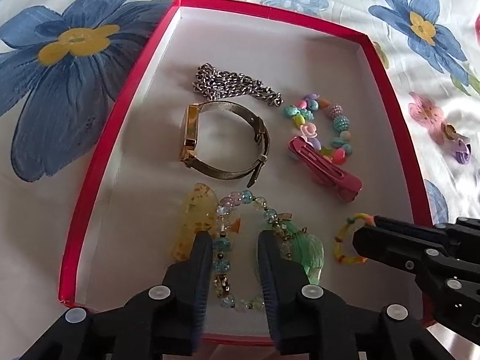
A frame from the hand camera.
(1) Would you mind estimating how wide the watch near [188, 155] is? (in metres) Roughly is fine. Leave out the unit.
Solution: 0.06
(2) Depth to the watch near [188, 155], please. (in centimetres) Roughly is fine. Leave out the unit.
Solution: 16
